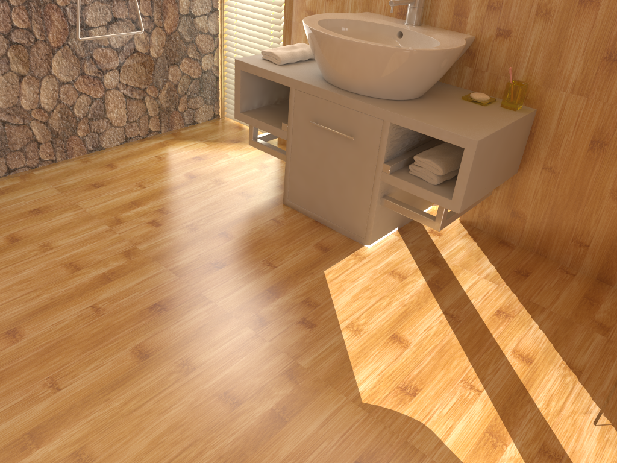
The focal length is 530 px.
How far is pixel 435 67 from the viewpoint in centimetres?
187

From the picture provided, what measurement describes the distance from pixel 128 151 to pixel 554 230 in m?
2.05

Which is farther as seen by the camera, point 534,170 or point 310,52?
point 310,52

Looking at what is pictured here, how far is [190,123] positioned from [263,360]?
1868mm

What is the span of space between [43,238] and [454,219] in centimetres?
156

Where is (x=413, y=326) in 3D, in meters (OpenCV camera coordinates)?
(0.35, 0.32, 1.77)

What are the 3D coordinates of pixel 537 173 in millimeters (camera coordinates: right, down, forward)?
(898, -228, 2099)

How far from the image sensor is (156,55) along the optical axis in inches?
107

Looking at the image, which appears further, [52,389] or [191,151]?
[191,151]

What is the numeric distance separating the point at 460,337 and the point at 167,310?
961mm

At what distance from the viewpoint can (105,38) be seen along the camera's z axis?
8.15ft

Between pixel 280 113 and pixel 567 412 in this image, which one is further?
pixel 280 113

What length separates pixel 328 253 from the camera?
6.89ft

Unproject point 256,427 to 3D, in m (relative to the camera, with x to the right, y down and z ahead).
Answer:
(-0.14, 0.51, 1.39)

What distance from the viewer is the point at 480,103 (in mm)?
1999

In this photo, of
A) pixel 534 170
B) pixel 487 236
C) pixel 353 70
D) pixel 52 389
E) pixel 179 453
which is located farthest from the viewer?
pixel 487 236

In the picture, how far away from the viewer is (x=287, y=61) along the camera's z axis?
7.42 ft

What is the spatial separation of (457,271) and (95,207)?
151cm

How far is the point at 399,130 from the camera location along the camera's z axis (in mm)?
1952

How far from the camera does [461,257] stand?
215 centimetres

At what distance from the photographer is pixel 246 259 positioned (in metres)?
2.02

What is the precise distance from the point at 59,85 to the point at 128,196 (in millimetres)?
608

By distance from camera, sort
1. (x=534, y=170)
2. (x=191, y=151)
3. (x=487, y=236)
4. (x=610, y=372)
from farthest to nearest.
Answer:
(x=191, y=151), (x=487, y=236), (x=534, y=170), (x=610, y=372)
